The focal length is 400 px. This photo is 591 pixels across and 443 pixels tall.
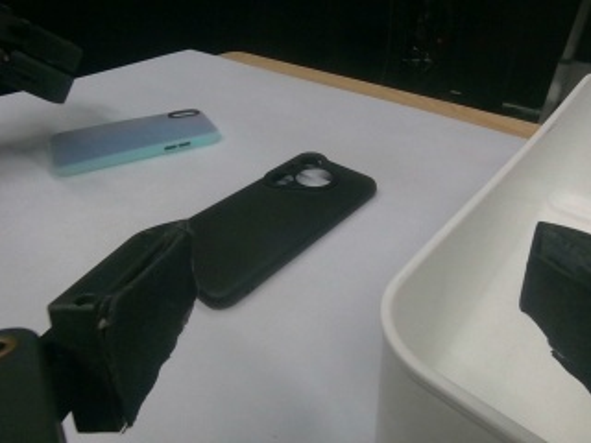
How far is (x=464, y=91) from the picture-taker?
6.122 feet

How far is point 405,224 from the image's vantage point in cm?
28.2

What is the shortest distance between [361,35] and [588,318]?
1.598 meters

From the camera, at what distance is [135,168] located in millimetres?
357

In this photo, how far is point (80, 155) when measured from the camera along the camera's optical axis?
36.1cm

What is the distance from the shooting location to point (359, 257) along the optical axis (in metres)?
0.256

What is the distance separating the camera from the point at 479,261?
175mm

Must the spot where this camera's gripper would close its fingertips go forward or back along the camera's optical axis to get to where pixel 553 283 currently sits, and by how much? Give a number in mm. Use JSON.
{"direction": "back", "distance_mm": 33}

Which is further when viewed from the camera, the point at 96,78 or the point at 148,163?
the point at 96,78

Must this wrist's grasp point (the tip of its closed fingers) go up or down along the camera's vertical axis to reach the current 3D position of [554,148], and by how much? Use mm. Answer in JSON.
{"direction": "up", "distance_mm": 49}

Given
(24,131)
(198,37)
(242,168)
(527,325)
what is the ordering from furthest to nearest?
(198,37)
(24,131)
(242,168)
(527,325)

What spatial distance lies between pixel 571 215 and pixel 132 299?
1.027 ft

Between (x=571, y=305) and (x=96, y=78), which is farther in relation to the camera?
(x=96, y=78)

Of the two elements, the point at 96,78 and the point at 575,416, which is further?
the point at 96,78

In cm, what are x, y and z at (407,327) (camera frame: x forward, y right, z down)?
(12.6, 3.6, 3.4)

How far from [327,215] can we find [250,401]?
13.6 cm

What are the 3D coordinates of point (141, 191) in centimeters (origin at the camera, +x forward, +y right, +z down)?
(32.8, -12.3, -2.4)

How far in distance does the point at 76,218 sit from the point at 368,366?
0.764 feet

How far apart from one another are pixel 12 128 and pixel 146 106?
135mm

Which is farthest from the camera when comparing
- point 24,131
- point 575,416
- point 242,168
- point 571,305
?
point 24,131

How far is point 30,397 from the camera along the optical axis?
0.166 feet

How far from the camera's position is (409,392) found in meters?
0.091

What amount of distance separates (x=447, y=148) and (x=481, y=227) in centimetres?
24.0

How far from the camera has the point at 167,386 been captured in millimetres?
190

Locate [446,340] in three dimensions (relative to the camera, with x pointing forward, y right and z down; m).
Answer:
(0.191, 0.073, 0.058)

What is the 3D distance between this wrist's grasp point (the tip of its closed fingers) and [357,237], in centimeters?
16.3

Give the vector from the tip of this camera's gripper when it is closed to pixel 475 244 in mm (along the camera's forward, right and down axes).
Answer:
(46, 58, 3)
